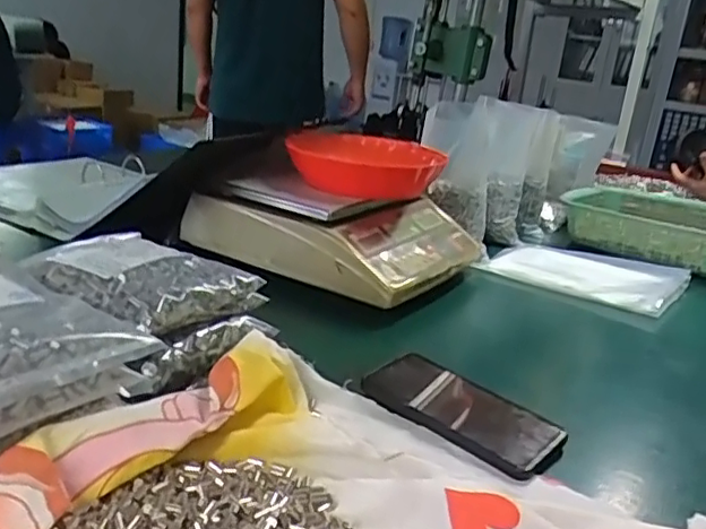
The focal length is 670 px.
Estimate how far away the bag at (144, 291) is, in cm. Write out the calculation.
Edges: (21, 262), (266, 300)
True size across the line of sight ≈ 21.0 cm
Apparent size = √((266 − 21)² + (300 − 262)²) = 248 px
Depth = focal length × true size ÷ apparent size = 670 × 21.0 ÷ 248 = 56.7 cm
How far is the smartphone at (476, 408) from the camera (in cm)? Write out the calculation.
Edges: (377, 369), (554, 463)
True size across the line of sight ≈ 16.9 cm
Apparent size = √((554 − 377)² + (463 − 369)²) = 200 px
Depth = focal length × true size ÷ apparent size = 670 × 16.9 ÷ 200 = 56.6 cm
